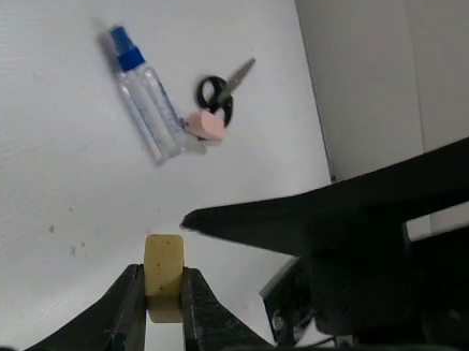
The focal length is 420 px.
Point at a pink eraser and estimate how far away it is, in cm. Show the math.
Position in the image: (204, 126)
Edges: (201, 136), (213, 113)
Size in pixels = sqrt((213 - 201)**2 + (136 - 113)**2) = 26 px
Real size ~ 2.7 cm
Depth = focal length * real size / size in pixels = 420 * 2.7 / 26 = 43.6 cm
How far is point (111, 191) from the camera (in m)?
0.38
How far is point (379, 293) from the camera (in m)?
0.18
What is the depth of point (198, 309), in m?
0.10
